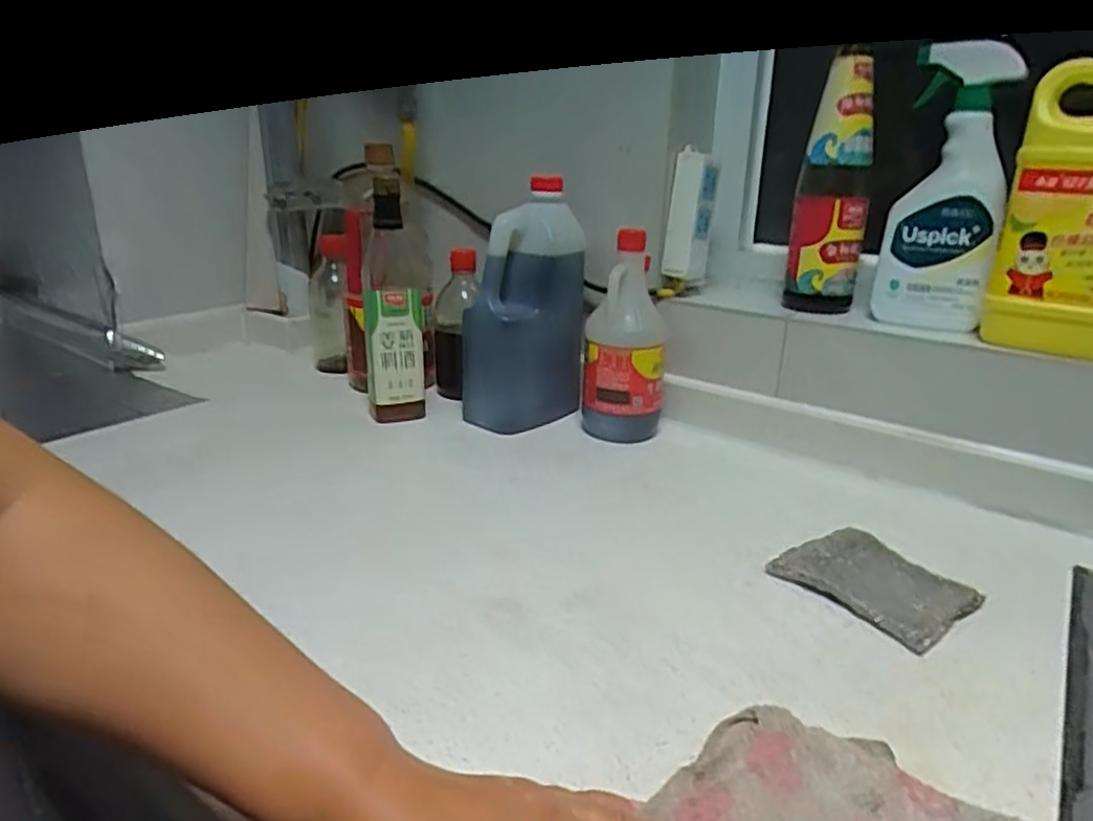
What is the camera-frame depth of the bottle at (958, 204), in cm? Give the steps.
Edge pixels: (980, 39), (923, 329)
Physical size parallel to the image plane ~ 27.7 cm
Size in pixels = sqrt((980 - 923)**2 + (329 - 39)**2) = 296 px
Focal length ~ 700 px
Depth = focal length * physical size / size in pixels = 700 * 27.7 / 296 = 65.5 cm
